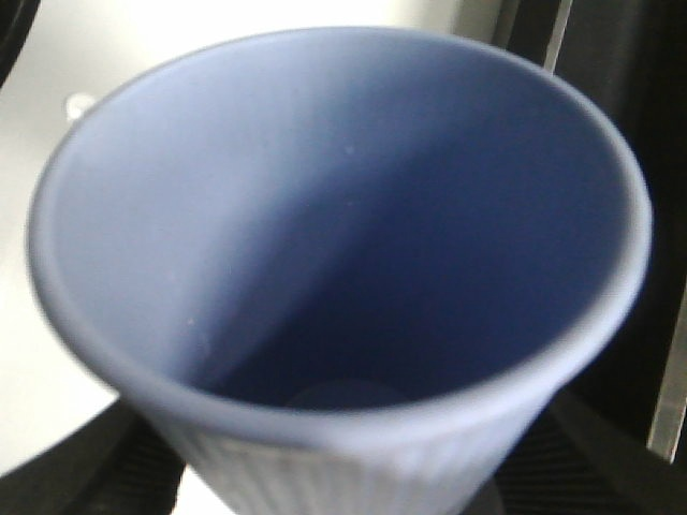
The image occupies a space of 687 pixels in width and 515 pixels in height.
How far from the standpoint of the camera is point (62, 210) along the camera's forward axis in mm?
70

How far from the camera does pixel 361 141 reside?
0.362 feet

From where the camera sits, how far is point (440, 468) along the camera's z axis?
60mm

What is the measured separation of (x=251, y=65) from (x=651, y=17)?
353 mm

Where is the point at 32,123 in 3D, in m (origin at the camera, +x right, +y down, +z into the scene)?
(-0.208, -0.081, 0.350)

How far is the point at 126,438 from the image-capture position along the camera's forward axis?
0.074 meters

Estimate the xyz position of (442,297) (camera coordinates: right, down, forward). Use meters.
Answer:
(0.022, 0.012, 0.124)

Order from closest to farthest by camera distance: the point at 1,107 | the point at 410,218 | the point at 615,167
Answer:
1. the point at 615,167
2. the point at 410,218
3. the point at 1,107

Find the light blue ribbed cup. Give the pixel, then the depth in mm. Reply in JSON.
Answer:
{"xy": [323, 215], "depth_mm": 123}

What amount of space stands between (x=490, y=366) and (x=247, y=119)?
7.1cm

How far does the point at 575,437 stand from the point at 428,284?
5.6cm

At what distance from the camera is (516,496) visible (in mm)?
65

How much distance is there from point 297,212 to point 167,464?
62mm

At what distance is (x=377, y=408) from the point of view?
13.0 cm

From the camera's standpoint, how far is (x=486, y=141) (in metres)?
0.097

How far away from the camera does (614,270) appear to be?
0.208 ft

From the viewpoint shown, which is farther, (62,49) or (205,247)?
(62,49)

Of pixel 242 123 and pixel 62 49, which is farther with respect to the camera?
pixel 62 49
